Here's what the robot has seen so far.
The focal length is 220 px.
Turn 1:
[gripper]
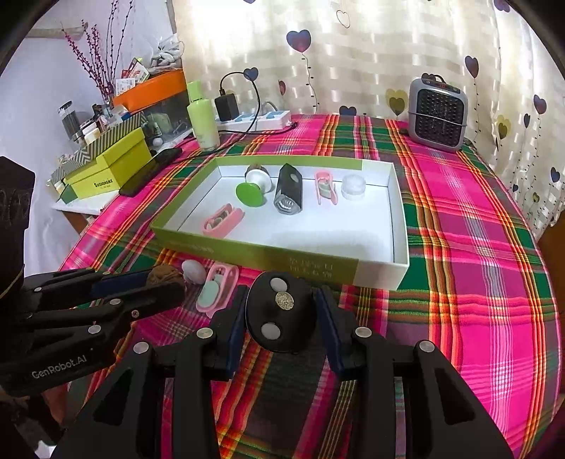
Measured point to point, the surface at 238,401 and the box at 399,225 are 0.190 m apart.
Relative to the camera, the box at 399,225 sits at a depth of 0.172 m.
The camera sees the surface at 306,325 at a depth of 0.105 m.
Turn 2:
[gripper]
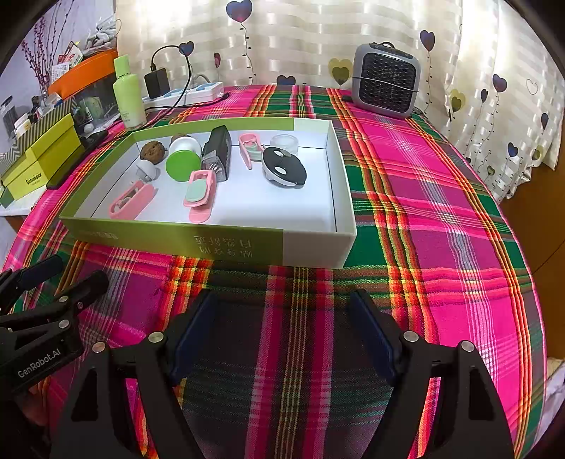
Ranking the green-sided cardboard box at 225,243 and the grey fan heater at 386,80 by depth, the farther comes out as the grey fan heater.
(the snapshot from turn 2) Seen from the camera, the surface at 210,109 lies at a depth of 0.311 m.
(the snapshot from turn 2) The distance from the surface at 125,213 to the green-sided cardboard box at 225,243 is 0.105 m.
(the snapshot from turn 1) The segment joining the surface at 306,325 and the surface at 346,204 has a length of 0.161 m.
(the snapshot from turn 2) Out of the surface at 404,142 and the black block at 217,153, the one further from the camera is the surface at 404,142.
